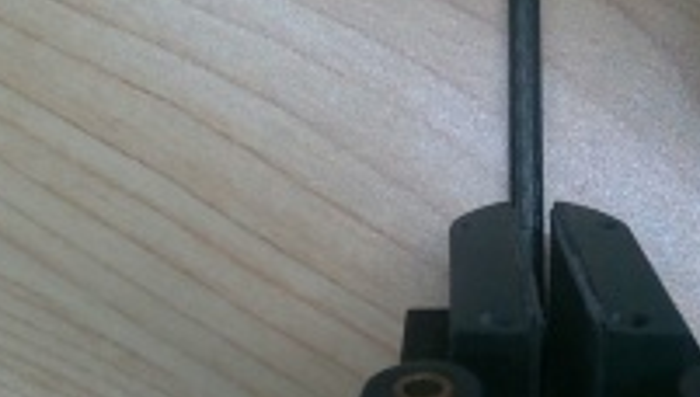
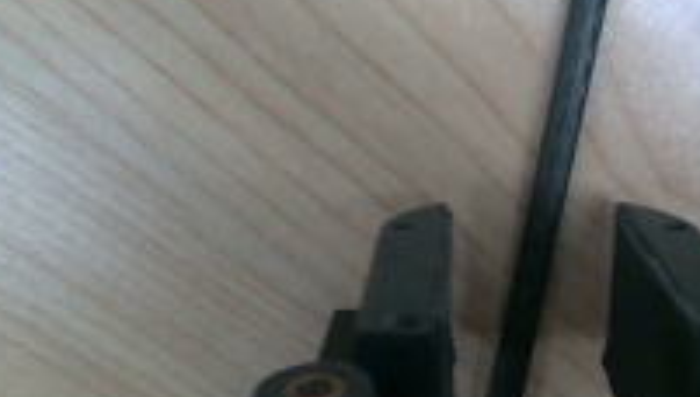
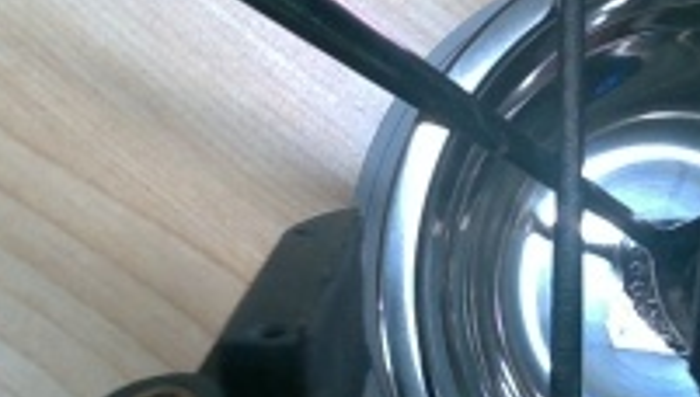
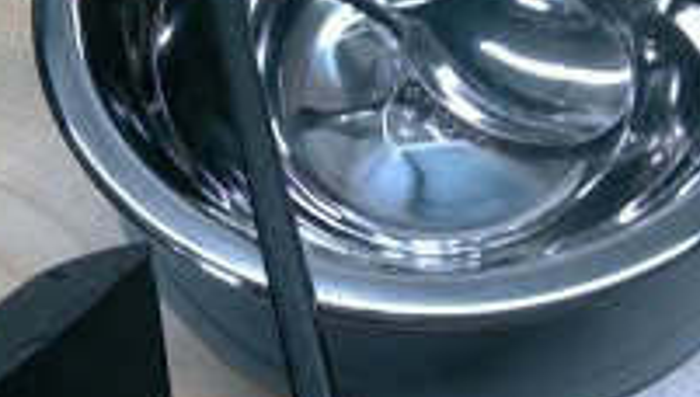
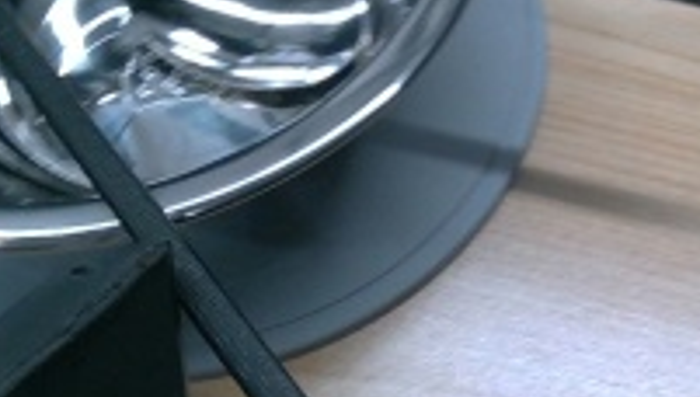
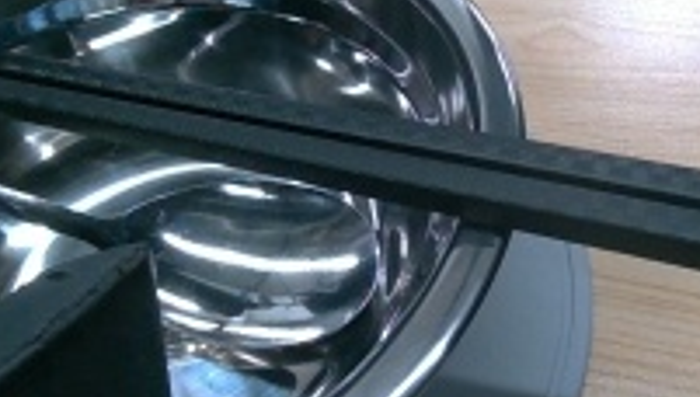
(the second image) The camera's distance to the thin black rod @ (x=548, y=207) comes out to 0.107 meters.
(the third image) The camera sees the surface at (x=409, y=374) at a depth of 0.127 meters.
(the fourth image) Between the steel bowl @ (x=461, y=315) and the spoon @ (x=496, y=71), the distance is 0.070 meters.
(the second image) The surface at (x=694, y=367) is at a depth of 0.066 meters.
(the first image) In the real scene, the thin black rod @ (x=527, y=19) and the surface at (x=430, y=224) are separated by 0.036 meters, point to point.
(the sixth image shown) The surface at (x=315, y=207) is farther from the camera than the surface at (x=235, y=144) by 0.040 meters.
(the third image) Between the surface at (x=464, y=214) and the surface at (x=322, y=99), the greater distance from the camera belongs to the surface at (x=322, y=99).
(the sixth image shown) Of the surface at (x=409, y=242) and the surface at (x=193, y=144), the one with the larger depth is the surface at (x=409, y=242).
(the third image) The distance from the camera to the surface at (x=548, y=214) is 0.166 meters.
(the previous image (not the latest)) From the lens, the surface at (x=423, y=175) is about 0.160 meters away.
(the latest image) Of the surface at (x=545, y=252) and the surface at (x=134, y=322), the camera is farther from the surface at (x=545, y=252).
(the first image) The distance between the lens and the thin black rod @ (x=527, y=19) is 0.118 meters.
